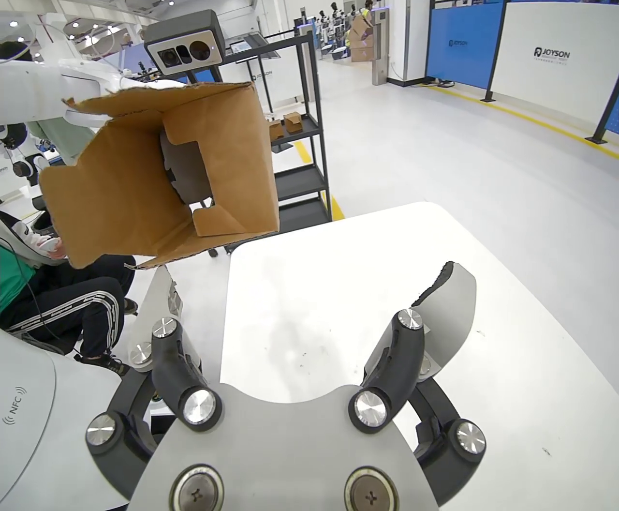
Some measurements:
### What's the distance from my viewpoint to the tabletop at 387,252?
539 millimetres.

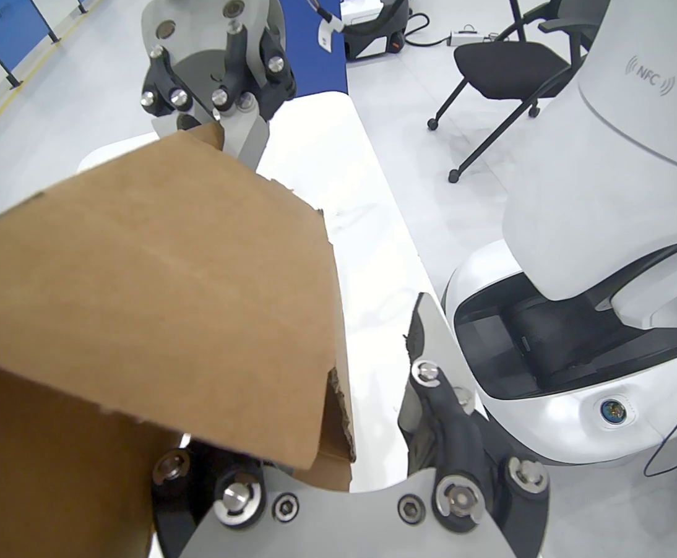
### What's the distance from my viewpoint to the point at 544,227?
303 millimetres.

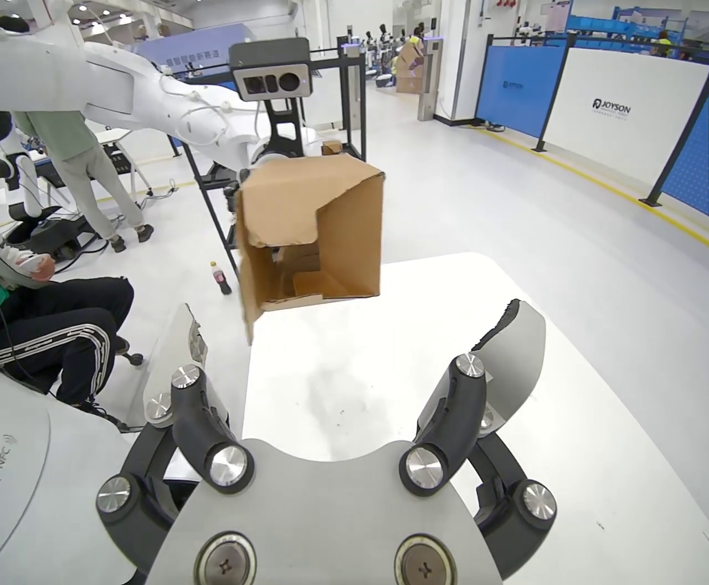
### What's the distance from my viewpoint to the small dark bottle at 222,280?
1664 millimetres.

